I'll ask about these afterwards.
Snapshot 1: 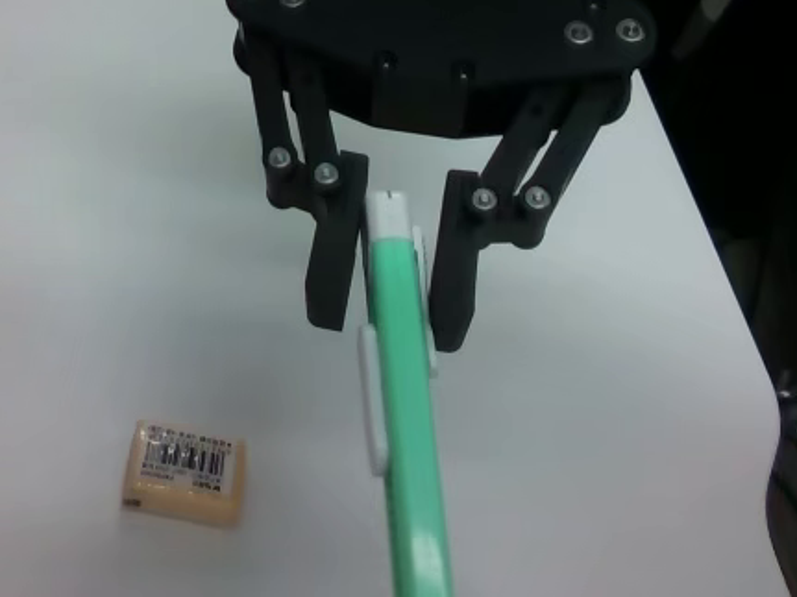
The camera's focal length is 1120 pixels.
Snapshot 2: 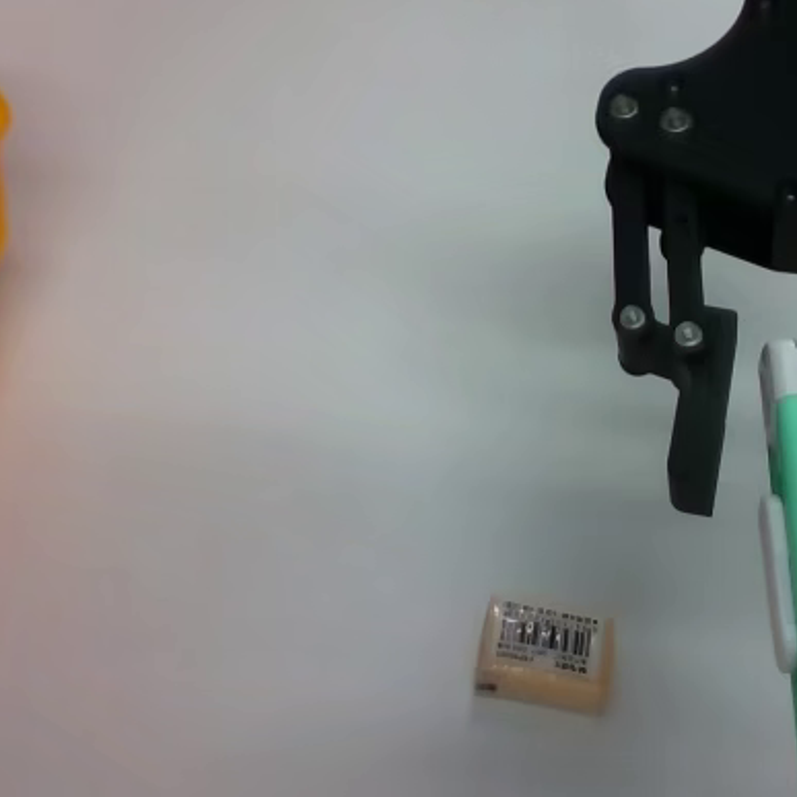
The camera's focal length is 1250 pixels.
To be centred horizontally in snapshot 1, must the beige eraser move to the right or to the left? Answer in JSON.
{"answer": "right"}

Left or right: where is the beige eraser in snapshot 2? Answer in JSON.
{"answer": "right"}

